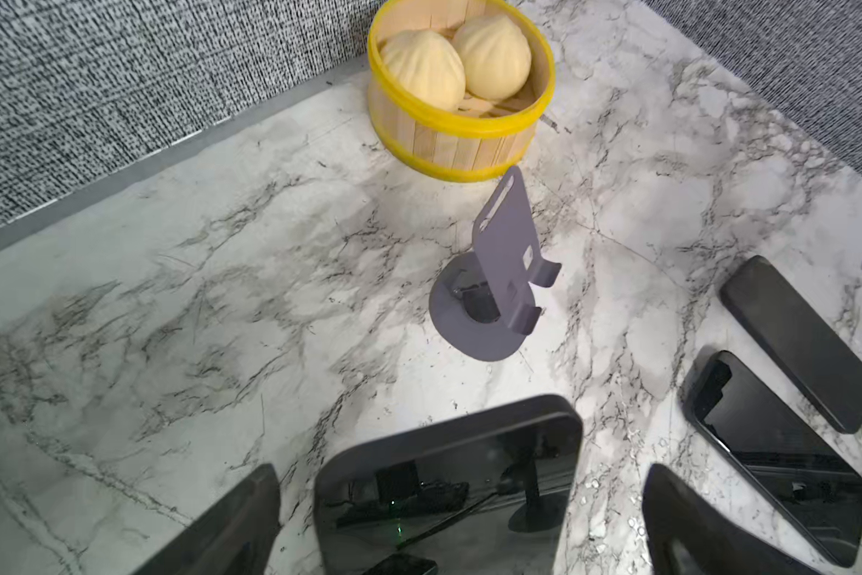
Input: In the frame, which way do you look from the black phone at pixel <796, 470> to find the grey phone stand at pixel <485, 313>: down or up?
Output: Up.
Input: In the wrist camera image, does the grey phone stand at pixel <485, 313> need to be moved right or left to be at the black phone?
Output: Right.
